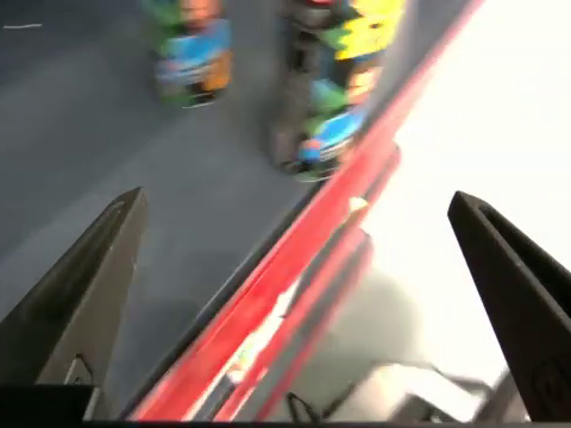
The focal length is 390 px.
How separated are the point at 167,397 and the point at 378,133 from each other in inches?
11.02

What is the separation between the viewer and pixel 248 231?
282 millimetres

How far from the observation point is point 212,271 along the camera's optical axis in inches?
10.38

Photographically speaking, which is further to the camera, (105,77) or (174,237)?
(105,77)

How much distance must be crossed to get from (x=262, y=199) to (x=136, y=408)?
6.45 inches

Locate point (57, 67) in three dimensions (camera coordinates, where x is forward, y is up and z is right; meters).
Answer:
(0.375, 0.147, -0.227)

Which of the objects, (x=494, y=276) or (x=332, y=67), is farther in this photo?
(x=332, y=67)

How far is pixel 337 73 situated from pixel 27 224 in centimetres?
24.5

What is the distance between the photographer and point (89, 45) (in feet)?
1.29

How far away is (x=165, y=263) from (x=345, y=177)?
16.7 centimetres

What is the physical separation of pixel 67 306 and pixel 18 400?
0.071 ft

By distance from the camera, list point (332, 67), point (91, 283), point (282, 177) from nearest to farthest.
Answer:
point (91, 283), point (332, 67), point (282, 177)

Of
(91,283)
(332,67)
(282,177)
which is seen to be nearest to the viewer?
(91,283)

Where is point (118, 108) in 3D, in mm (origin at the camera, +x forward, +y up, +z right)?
(349, 97, -154)

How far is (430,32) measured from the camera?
44.1cm

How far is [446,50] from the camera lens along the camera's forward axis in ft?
1.40

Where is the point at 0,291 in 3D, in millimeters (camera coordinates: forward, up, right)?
(248, -52, -191)

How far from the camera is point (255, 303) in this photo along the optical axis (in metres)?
0.27

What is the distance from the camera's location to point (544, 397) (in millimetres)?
82

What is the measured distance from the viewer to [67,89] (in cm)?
36.0

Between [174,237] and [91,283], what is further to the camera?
[174,237]

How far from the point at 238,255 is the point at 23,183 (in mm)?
186

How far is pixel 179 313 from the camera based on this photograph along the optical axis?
0.809 feet
